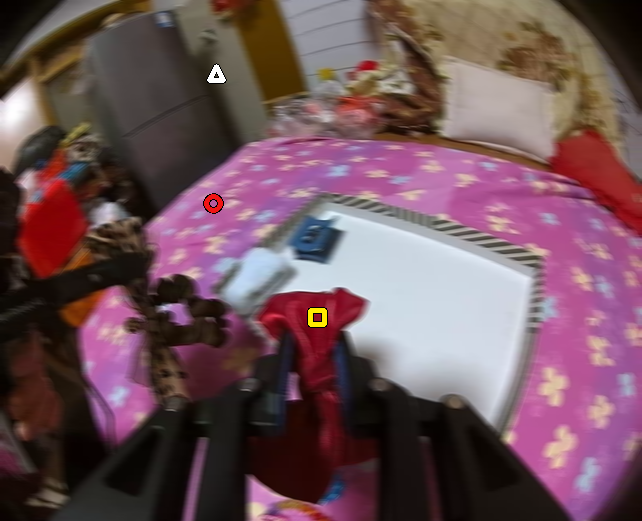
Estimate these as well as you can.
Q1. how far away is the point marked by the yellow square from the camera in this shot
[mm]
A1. Approx. 112 mm.

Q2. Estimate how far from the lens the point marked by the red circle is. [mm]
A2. Approx. 561 mm.

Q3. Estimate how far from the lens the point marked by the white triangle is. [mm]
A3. Approx. 1154 mm.

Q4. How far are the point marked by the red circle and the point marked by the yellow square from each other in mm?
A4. Approx. 546 mm.

